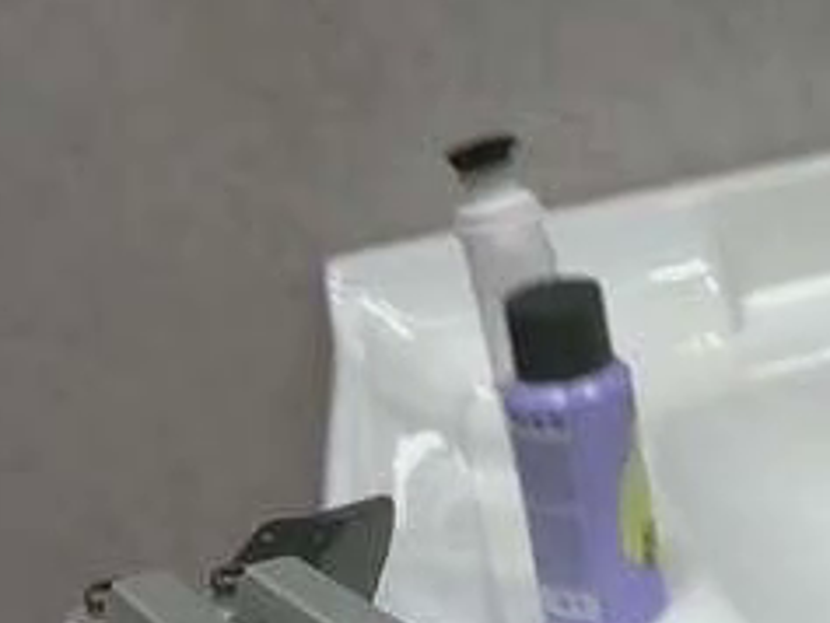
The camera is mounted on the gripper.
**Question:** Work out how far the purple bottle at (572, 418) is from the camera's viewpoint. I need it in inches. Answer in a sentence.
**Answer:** In camera coordinates, the purple bottle at (572, 418) has a depth of 17.8 inches.

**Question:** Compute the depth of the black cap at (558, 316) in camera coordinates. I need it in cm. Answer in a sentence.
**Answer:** The black cap at (558, 316) lies at roughly 45.3 centimeters from the camera.

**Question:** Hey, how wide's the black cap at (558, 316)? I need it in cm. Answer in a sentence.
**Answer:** A grasp on the black cap at (558, 316) requires a jaw opening of about 3.0 centimeters.

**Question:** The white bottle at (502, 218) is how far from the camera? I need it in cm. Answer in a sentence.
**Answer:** From the lens, the white bottle at (502, 218) is about 59.5 centimeters away.

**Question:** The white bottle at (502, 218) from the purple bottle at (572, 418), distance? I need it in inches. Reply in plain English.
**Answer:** Straight-line distance, the white bottle at (502, 218) to the purple bottle at (572, 418): 6.3 inches.

